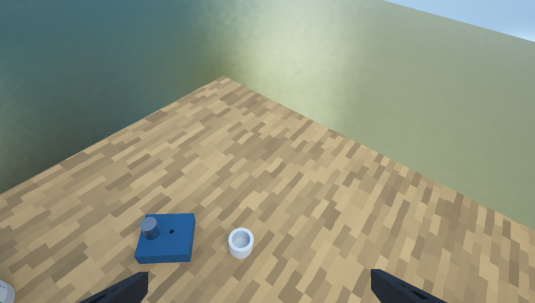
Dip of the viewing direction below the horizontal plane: 46 deg
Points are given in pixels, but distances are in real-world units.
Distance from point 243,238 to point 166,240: 10.5cm
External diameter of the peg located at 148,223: 2.0cm
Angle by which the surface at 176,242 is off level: 0 deg
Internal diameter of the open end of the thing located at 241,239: 2.5cm
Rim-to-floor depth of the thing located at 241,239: 1.9cm
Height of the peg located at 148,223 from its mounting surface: 2.5cm
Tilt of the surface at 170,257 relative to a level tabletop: 89 deg
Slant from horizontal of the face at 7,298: 89 deg
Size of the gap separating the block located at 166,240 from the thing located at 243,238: 5.1cm
